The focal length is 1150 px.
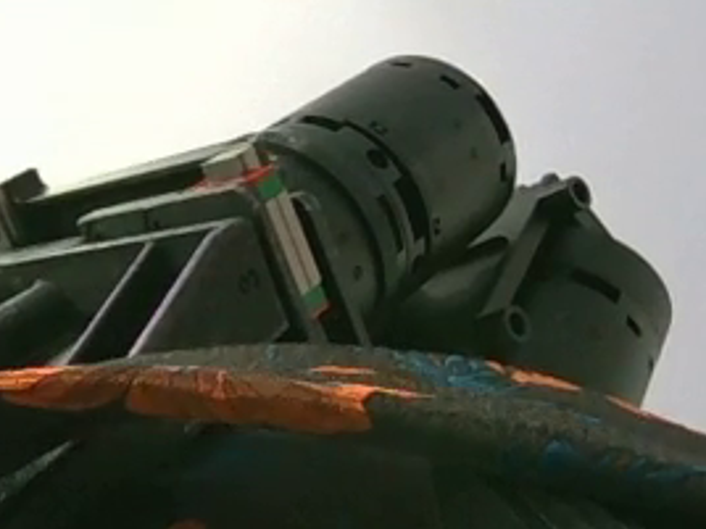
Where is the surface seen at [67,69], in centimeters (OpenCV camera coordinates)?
(-21.7, -14.8, 84.7)

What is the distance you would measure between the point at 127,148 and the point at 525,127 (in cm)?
28.5

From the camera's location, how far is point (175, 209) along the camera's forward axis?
219 mm

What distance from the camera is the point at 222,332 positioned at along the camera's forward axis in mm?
199

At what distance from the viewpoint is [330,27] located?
0.793m

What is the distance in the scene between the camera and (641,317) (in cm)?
33.1

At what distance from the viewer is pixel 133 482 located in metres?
0.165

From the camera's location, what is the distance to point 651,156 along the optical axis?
29.70 inches

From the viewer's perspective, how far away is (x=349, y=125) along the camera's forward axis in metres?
0.288

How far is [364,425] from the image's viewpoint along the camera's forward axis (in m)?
0.110

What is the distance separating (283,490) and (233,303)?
0.147 ft

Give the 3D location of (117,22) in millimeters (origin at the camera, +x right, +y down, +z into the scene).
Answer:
(-175, -179, 831)

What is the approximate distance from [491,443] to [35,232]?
0.182m

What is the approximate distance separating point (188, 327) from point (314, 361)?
0.071 meters

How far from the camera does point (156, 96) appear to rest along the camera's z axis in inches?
32.73

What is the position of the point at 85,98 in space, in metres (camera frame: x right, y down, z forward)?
(-0.203, -0.125, 0.845)
